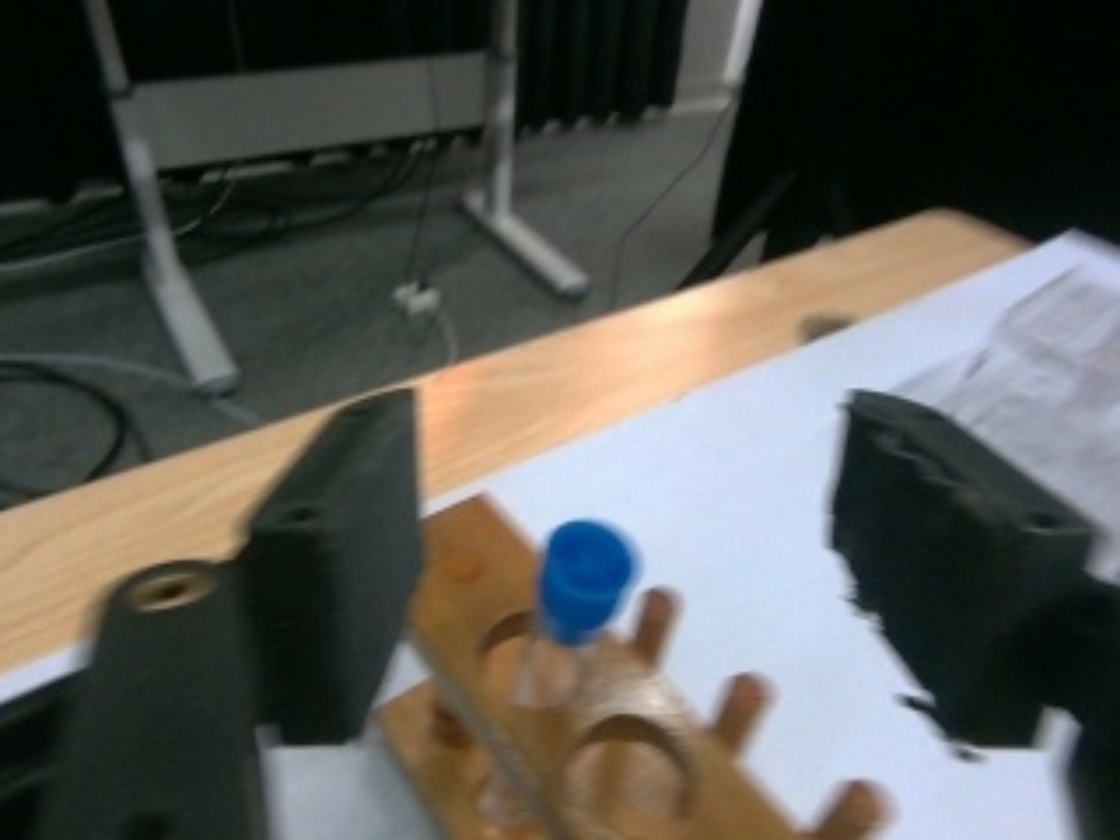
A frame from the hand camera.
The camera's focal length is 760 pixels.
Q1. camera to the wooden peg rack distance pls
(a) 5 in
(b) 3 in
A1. a

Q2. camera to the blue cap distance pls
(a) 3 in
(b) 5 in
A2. b

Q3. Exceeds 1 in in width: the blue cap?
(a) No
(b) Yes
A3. a

